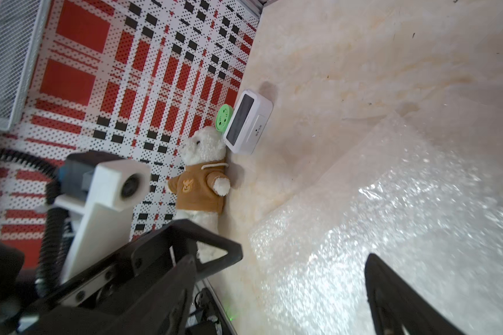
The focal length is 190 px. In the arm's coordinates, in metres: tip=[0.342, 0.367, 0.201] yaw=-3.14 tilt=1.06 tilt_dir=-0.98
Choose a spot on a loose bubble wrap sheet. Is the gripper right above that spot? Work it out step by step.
Loose bubble wrap sheet: pixel (417, 213)
Where the gripper would land: (392, 251)
Gap right in the picture ≈ 0.031 m
Gap up in the picture ≈ 0.037 m
Picture right, in the arm's axes = (cos(yaw), sin(yaw)) = (cos(-3.14), sin(-3.14)) = (-1.000, -0.002)
Picture up, in the arm's axes = (-sin(yaw), cos(yaw)) = (0.002, -1.000)
Move = gap right · picture right + gap up · picture up = 0.031 · (-1.000, -0.002) + 0.037 · (0.002, -1.000) = (-0.031, -0.037) m
Goal = tip + move = (0.342, 0.367) + (-0.031, -0.037) = (0.311, 0.330) m
Distance to move = √((-0.031)² + (-0.037)²) = 0.048 m
Lined up (within 0.02 m)? 0.048 ≥ 0.02, so no
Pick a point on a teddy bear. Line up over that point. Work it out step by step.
Teddy bear: pixel (201, 180)
Where the gripper would land: (392, 251)
Gap right in the picture ≈ -0.374 m
Gap up in the picture ≈ 0.129 m
Picture right, in the arm's axes = (cos(yaw), sin(yaw)) = (cos(-3.14), sin(-3.14)) = (-1.000, -0.002)
Picture up, in the arm's axes = (-sin(yaw), cos(yaw)) = (0.002, -1.000)
Move = gap right · picture right + gap up · picture up = -0.374 · (-1.000, -0.002) + 0.129 · (0.002, -1.000) = (0.374, -0.128) m
Goal = tip + move = (0.342, 0.367) + (0.374, -0.128) = (0.716, 0.239) m
Distance to move = √(0.374² + (-0.128)²) = 0.395 m
Lined up before moving (within 0.02 m)? 0.395 ≥ 0.02, so no
